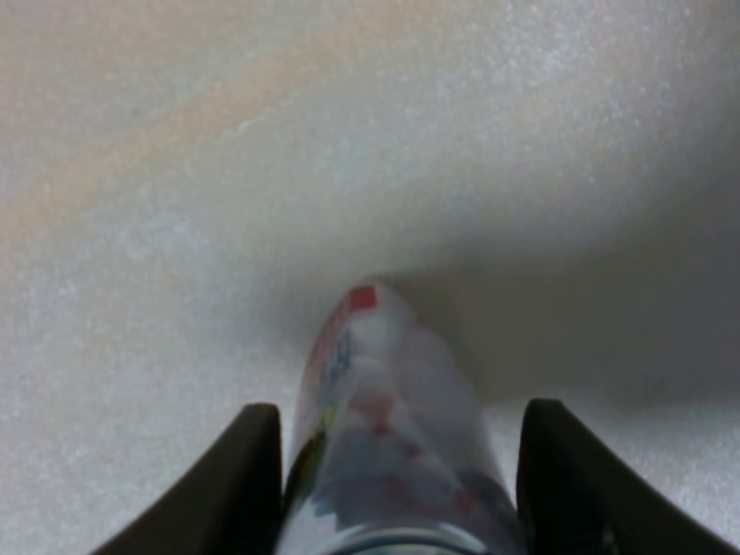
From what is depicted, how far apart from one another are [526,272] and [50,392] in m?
0.102

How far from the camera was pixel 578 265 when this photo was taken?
0.139 metres

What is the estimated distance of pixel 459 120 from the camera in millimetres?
132

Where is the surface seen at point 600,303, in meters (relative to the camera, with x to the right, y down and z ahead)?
(0.046, 0.006, 0.141)

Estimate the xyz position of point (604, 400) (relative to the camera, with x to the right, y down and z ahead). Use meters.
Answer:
(0.048, 0.026, 0.145)

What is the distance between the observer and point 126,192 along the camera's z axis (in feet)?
0.456

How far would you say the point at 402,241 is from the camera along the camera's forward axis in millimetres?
139

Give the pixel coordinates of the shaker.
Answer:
(382, 417)

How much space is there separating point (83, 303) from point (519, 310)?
0.291ft

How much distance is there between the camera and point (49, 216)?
14.1cm

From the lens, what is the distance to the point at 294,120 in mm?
133

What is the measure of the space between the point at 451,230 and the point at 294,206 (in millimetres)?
31

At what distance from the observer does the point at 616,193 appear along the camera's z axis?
13.6cm

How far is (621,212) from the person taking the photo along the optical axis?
5.37 inches

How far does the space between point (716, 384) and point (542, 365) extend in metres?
0.035
